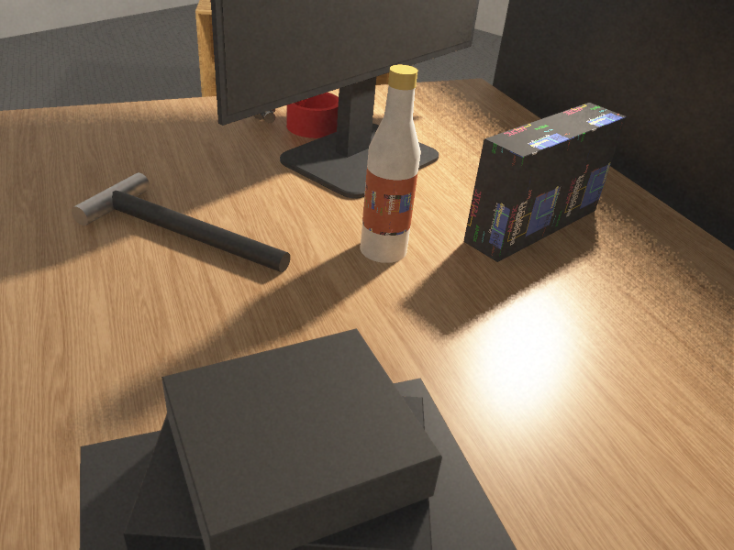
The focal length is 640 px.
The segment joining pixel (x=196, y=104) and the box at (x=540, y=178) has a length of 0.661 m.
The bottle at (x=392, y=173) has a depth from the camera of 0.724 m.
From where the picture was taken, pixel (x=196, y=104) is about 1.151 m away.
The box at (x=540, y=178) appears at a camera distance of 0.783 m.
